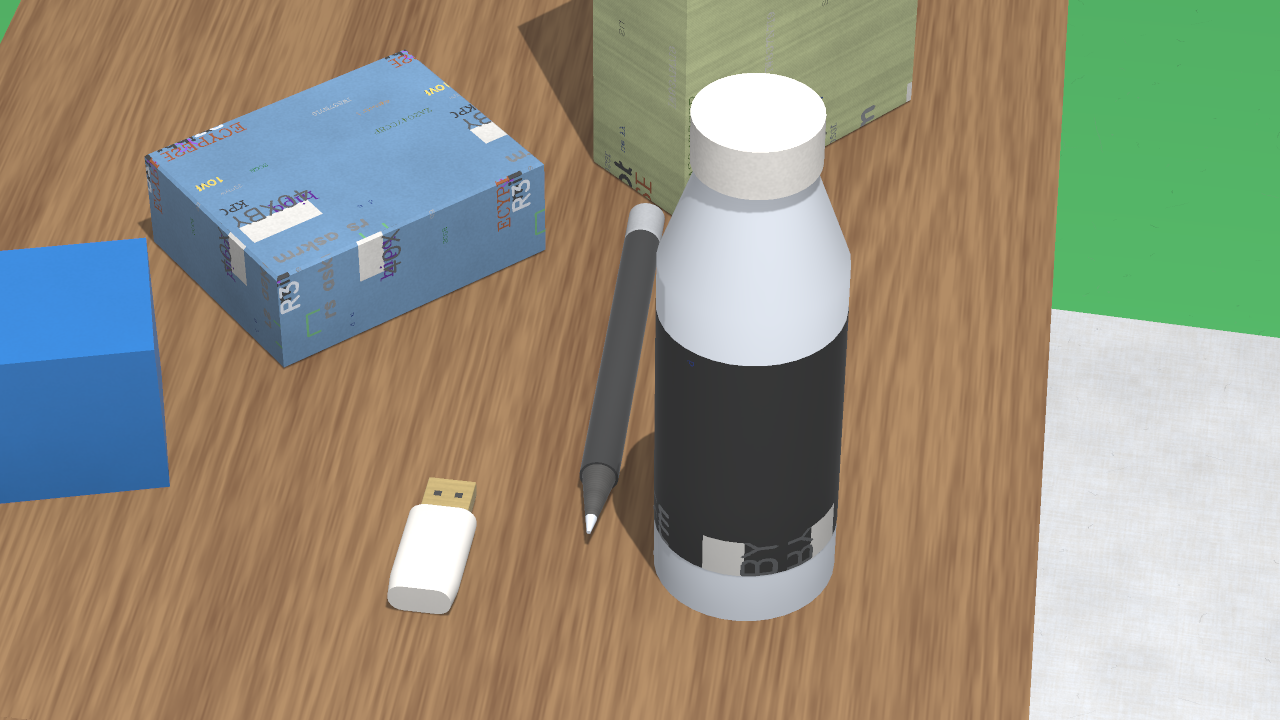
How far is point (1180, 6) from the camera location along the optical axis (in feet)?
11.328

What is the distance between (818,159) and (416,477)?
163mm

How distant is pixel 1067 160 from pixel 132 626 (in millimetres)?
2508

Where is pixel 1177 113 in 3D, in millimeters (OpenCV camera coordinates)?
(526, -241, 3310)

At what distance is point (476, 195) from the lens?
0.897 m

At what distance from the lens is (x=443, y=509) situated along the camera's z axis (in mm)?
833

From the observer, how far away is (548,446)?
2.835ft

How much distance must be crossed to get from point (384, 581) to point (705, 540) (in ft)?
0.270

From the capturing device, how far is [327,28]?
39.67 inches

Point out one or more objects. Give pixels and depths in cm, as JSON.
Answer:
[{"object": "plug", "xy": [434, 548], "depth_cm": 82.2}, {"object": "box", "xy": [346, 205], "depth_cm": 89.1}]

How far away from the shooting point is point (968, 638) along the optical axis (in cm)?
81.2

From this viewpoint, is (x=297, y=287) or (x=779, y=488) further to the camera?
(x=297, y=287)

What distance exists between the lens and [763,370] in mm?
765

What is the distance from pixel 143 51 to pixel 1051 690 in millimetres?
577

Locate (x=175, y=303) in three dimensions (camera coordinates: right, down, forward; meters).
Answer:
(-0.125, -0.015, 0.908)

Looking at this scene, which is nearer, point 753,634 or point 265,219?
point 753,634

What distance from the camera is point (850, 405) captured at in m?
0.877
